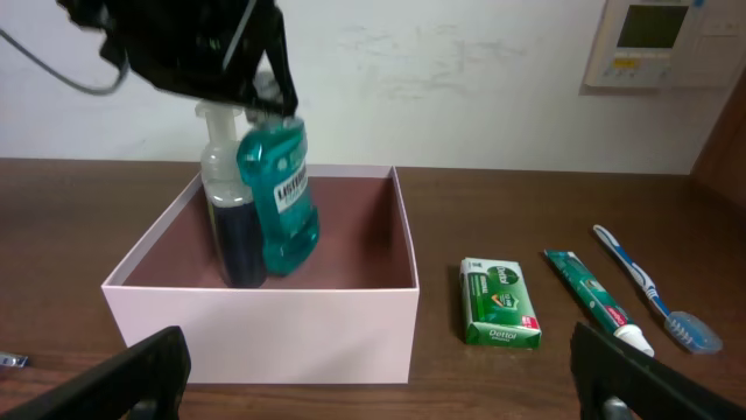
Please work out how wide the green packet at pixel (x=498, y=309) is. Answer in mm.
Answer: 55
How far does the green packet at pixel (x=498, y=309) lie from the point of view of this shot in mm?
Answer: 308
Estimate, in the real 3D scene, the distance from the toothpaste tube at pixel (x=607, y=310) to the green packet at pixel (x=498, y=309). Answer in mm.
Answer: 99
